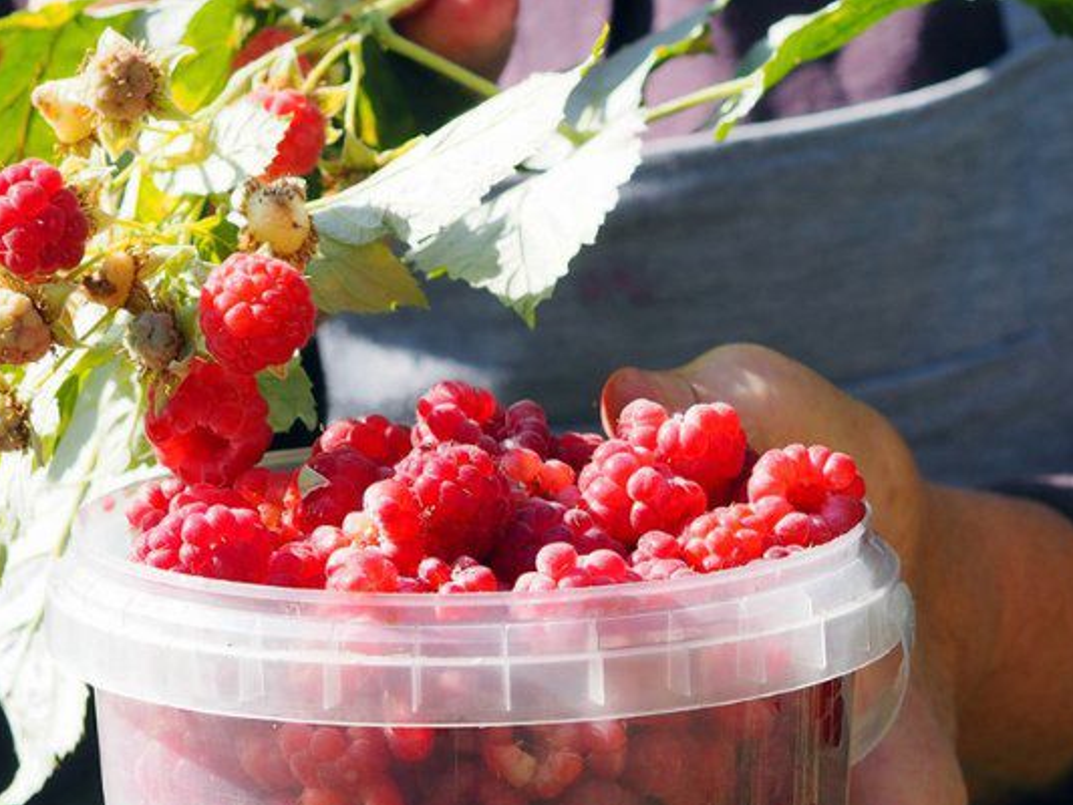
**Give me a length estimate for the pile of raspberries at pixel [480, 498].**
roughly 11.6 centimetres

